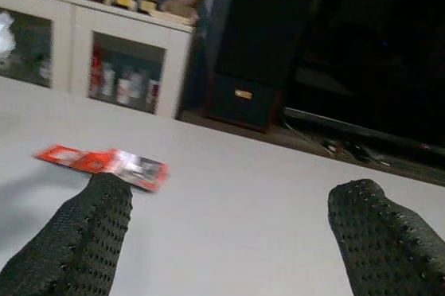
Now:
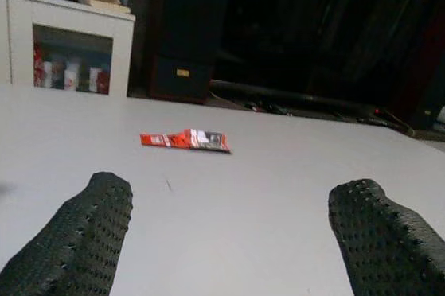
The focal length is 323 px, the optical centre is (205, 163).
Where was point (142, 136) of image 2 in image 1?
[53, 149]
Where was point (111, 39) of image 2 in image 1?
[164, 50]
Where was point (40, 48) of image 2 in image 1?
[101, 55]
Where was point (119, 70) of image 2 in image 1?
[169, 84]
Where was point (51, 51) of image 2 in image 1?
[111, 59]
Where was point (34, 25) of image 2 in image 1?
[94, 32]
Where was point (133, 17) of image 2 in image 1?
[190, 29]
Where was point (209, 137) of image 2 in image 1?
[142, 165]
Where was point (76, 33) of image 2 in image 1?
[133, 42]
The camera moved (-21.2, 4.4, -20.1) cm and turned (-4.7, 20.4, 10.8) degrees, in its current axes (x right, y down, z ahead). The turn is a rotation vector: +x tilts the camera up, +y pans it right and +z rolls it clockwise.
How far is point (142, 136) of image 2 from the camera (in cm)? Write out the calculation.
Same point in image 1: (53, 149)
Lens distortion: small
Corrected for the turn = (53, 149) rotated by (4.7, -20.4, -10.8) degrees = (-128, 165)
Shift in x = -128 - 142 = -270 px
Pixels from centre = -128 - 205 = -333 px
Depth = (focal length * move right - pixels from centre * move ahead) / shift = (323 * (-21.2) - (-333) * (-20.1)) / (-270) = (-6847.6 - 6693.3) / (-270) = -13540.9 / (-270) = 50.2 cm
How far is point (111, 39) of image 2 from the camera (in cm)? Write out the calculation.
Same point in image 1: (164, 50)
Lens distortion: small
Corrected for the turn = (164, 50) rotated by (4.7, -20.4, -10.8) degrees = (4, 25)
Shift in x = 4 - 111 = -107 px
Pixels from centre = 4 - 205 = -201 px
Depth = (focal length * move right - pixels from centre * move ahead) / shift = (323 * (-21.2) - (-201) * (-20.1)) / (-107) = (-6847.6 - 4040.1) / (-107) = -10887.7 / (-107) = 101.8 cm
